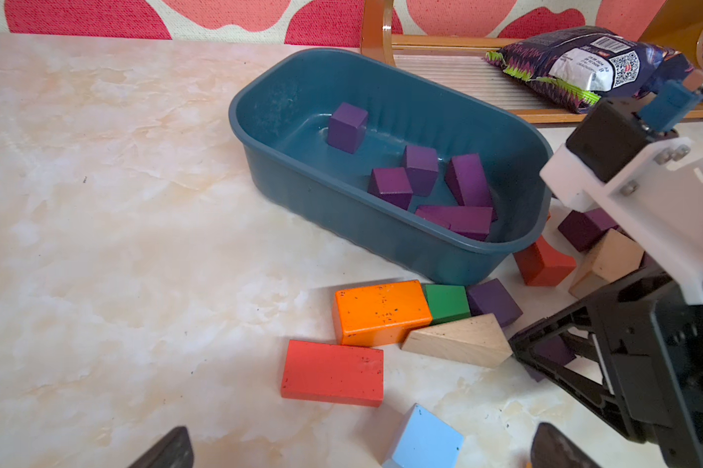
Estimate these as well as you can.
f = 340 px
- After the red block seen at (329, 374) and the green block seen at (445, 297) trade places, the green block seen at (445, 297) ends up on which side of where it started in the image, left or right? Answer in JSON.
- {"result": "left"}
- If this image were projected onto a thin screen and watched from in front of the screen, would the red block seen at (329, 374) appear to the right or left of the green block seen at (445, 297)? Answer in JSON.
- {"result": "left"}
